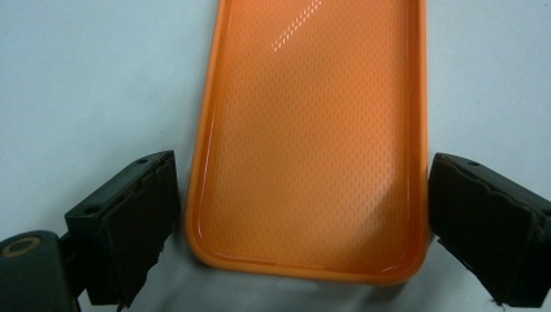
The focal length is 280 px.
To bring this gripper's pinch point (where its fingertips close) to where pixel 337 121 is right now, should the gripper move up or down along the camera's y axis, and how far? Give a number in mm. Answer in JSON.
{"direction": "up", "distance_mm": 20}

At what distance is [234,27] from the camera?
0.110 meters

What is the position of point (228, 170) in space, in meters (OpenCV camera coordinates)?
(-0.017, 0.005, 0.099)

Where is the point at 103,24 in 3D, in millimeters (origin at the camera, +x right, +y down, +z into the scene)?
(-70, -54, 115)

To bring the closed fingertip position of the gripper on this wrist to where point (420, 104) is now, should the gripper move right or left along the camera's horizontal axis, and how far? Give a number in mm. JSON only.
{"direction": "right", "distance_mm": 41}

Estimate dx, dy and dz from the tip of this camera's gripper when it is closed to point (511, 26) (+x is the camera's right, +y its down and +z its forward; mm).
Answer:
(86, -60, 0)

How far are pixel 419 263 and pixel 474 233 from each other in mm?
24

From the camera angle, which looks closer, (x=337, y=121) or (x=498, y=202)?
(x=498, y=202)

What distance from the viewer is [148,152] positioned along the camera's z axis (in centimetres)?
10.2

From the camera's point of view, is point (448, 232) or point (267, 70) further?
point (267, 70)

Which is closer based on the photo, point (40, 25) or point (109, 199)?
point (109, 199)

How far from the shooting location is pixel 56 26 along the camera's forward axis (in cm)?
11.4

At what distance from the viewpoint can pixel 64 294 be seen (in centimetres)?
4.5

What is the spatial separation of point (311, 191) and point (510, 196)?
5.3 cm

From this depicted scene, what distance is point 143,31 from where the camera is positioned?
11.4cm

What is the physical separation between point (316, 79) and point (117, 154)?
3.06 inches

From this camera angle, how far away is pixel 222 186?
98 mm

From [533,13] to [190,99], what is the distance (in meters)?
0.142

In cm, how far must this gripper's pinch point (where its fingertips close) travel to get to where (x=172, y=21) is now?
8.1

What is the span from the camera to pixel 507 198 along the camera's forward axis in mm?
61

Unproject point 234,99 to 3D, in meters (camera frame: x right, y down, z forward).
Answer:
(-0.015, -0.021, 0.104)

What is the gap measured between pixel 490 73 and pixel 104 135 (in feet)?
0.488

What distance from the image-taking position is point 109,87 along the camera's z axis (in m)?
0.108

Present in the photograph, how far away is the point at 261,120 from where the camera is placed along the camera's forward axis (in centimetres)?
10.3

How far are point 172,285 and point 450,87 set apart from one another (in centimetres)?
12.3
